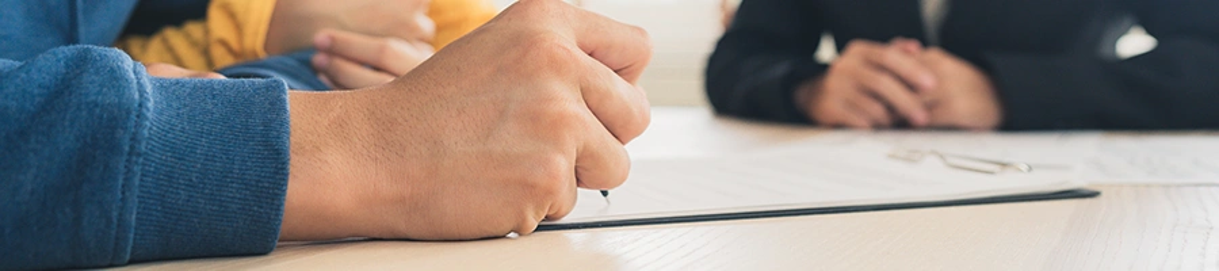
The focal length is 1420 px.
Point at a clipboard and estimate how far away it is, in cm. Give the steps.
Pixel: (825, 210)
Edge pixels: (541, 226), (1097, 194)
Size in the image = sqrt((1097 - 541)**2 + (226 - 194)**2) = 557 px
Actual size ~ 24.9 cm
Depth = focal length * actual size / size in the image = 1420 * 24.9 / 557 = 63.5 cm
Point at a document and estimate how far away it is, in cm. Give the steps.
Pixel: (795, 182)
Edge pixels: (543, 222), (1067, 174)
Size in the image = sqrt((1067 - 543)**2 + (222 - 174)**2) = 526 px
Actual size ~ 24.4 cm
Depth = focal length * actual size / size in the image = 1420 * 24.4 / 526 = 65.9 cm
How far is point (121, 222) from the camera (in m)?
0.460
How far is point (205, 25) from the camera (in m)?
0.774
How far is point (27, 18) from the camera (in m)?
0.628
